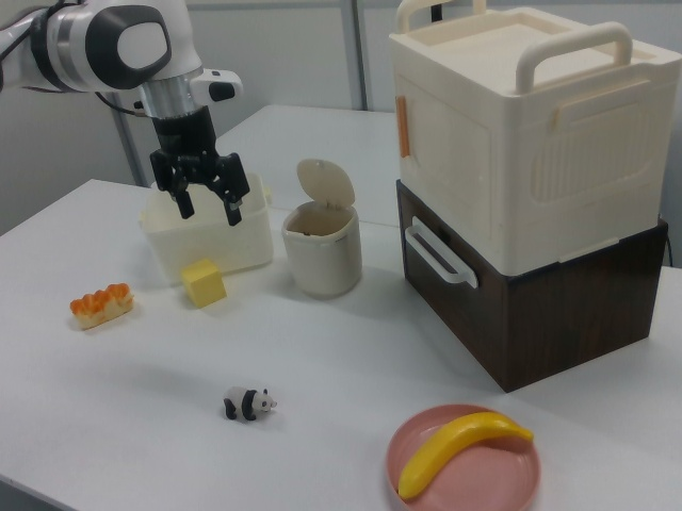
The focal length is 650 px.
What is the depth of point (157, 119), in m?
0.85
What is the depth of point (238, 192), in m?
0.86
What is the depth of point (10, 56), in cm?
72.0
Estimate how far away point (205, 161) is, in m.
0.86
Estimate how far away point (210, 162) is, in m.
0.86
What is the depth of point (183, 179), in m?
0.90
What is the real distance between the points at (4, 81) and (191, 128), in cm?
21.5
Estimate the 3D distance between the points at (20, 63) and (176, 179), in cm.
24.3
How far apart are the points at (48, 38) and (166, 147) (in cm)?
19.2
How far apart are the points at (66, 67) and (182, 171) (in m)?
0.21
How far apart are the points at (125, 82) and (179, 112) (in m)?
0.10
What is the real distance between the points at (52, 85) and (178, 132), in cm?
15.3
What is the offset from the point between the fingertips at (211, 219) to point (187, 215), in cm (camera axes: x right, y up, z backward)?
-3.9, 0.7, -1.6
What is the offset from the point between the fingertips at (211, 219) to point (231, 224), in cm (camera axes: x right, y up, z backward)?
3.5, -0.8, 3.3
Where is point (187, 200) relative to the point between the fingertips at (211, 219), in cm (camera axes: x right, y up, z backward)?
-3.8, 2.9, -1.1
